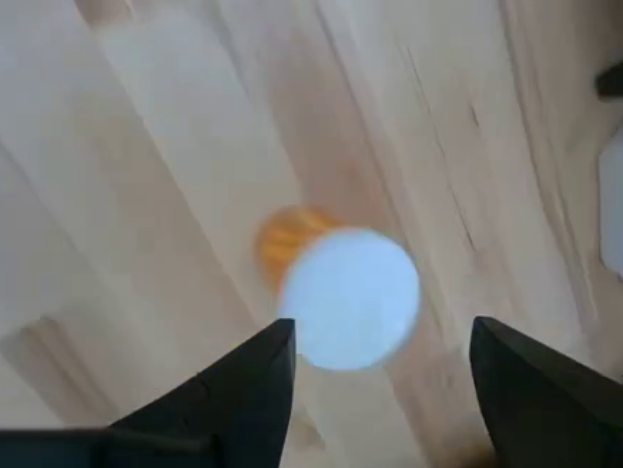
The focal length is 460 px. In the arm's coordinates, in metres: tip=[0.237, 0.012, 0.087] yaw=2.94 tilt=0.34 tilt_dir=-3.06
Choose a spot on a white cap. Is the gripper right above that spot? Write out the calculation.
White cap: at (351, 286)
Going straight down, the gripper lands at: (339, 291)
Error right in the image: about 0.004 m
Error up in the image: about 0.001 m
Image right, in the arm's axes = (cos(yaw), sin(yaw)) = (cos(2.94), sin(2.94)) = (-0.980, 0.200)
Image up, in the arm's axes = (-sin(yaw), cos(yaw)) = (-0.200, -0.980)
Move = error right * image right + error up * image up = 0.004 * (-0.980, 0.200) + 0.001 * (-0.200, -0.980) = (-0.004, 0.000) m
Goal = tip + move = (0.237, 0.012) + (-0.004, 0.000) = (0.233, 0.012) m
Distance to move = sqrt((-0.004)^2 + 0.000^2) = 0.004 m
Lined up (within 0.02 m)? 0.004 < 0.02, so yes
